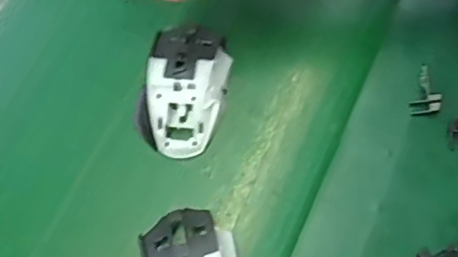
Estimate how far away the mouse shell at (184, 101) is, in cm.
48.1
